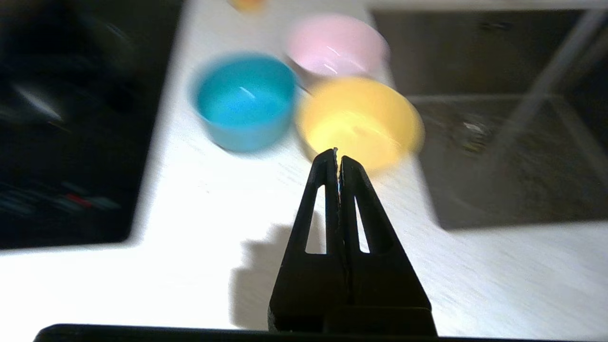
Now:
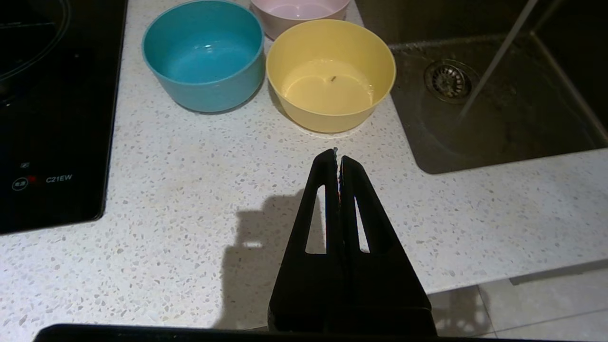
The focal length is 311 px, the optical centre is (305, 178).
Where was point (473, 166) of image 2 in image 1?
[488, 227]
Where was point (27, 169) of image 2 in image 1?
[67, 188]
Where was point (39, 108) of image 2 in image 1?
[87, 133]
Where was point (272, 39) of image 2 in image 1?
[305, 89]
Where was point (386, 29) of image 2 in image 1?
[410, 88]
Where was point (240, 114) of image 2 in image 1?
[267, 155]
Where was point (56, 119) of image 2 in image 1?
[100, 144]
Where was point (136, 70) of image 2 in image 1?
[180, 108]
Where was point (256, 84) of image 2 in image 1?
[285, 129]
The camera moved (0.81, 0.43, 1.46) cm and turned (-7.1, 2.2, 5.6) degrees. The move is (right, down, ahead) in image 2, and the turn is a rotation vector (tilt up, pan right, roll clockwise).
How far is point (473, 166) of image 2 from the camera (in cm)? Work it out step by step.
Match in image 1: (488, 227)
Lens distortion: small
Without the rotation = (488, 227) rotated by (7.1, -2.2, -5.6) degrees = (473, 171)
Disparity in y = 171 - 166 = 5 px, too small to triangulate
Estimated depth: about 30.2 cm
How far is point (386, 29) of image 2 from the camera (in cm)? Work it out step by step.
Match in image 1: (410, 88)
Lens distortion: small
Without the rotation = (410, 88) rotated by (7.1, -2.2, -5.6) degrees = (390, 36)
Disparity in y = 36 - 29 = 7 px, too small to triangulate
Estimated depth: about 38.2 cm
